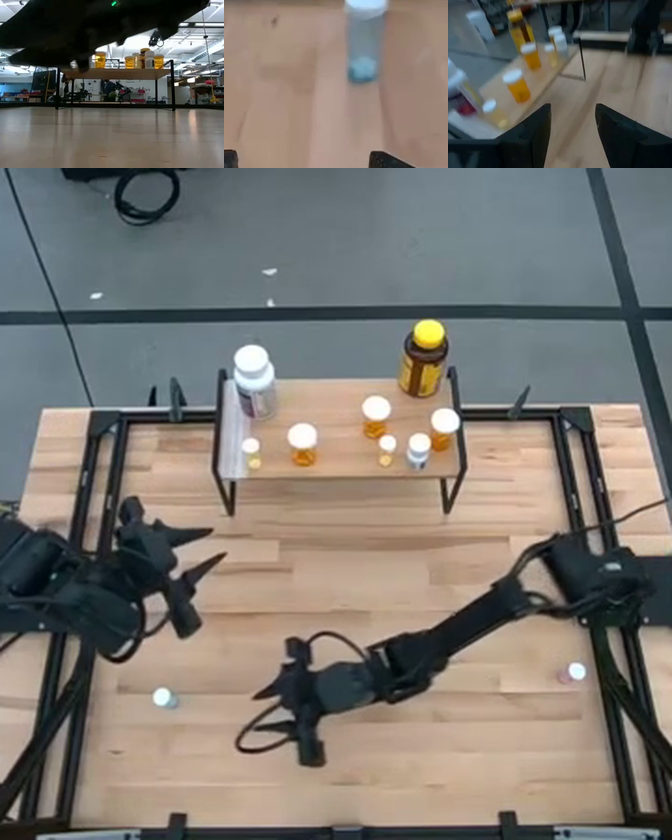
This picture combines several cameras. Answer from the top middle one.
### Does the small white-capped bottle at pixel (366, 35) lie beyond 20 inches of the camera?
no

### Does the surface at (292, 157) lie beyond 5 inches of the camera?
yes

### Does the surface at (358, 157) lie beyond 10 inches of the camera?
no

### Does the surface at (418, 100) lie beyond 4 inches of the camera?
yes

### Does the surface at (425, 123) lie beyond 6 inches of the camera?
yes

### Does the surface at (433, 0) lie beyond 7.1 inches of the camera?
yes

